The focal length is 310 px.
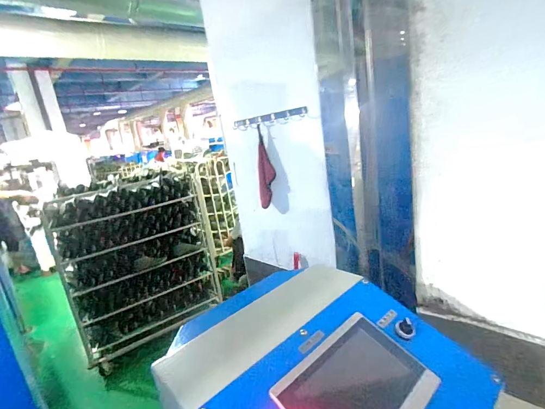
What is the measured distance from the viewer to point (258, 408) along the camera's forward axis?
1.237ft

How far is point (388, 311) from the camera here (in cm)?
53.3

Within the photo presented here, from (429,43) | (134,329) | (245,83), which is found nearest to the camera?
(429,43)

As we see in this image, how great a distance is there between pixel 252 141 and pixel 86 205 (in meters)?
1.519

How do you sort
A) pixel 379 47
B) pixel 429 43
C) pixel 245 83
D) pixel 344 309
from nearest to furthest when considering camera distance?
pixel 344 309
pixel 429 43
pixel 379 47
pixel 245 83

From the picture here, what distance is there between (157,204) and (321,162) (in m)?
1.696

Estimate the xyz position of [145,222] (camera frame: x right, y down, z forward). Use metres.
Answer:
(-0.989, 0.142, 2.392)

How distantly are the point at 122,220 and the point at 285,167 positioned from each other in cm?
159.0

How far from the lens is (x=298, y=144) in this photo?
1.191m

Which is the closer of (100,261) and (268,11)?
(268,11)

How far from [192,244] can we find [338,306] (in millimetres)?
2253

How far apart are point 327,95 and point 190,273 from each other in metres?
2.084

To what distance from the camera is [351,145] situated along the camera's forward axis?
3.383 ft

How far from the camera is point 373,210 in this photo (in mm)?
1047

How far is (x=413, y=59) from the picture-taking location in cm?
82.4

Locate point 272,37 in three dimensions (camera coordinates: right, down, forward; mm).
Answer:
(1, -633, 1166)

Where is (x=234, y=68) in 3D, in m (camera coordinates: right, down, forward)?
(-0.171, -0.607, 1.369)

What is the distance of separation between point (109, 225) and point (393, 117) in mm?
2125

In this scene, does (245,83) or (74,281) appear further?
(74,281)

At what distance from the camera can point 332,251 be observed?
1237 millimetres

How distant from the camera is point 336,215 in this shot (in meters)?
1.161

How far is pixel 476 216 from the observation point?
2.951ft
